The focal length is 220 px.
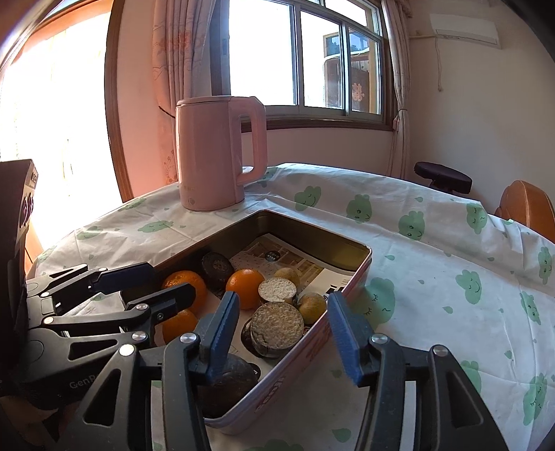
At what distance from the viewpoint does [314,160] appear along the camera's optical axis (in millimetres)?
1459

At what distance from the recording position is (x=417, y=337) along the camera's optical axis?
0.14 metres

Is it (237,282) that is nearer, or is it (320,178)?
(237,282)

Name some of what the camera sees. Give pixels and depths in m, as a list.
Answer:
- cut brown fruit (276, 330): 0.118 m

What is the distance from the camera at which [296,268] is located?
23.9 centimetres

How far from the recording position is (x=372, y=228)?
1.023 ft

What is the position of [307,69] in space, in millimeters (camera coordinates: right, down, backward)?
(206, -1127, -1256)

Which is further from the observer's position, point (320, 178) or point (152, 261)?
point (320, 178)

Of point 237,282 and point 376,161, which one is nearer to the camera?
point 237,282

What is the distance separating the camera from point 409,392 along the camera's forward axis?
0.336 ft

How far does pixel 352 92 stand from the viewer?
1532mm

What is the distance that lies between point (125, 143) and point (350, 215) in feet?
3.33

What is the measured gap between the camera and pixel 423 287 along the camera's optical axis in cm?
19.8

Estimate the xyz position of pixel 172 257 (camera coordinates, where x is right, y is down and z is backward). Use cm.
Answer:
(-10.2, 3.0, -19.2)

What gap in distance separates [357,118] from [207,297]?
1.92 meters

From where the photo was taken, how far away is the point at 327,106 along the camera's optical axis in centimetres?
149.3

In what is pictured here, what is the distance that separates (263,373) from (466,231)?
0.34 meters

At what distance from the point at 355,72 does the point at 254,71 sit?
1.04 meters
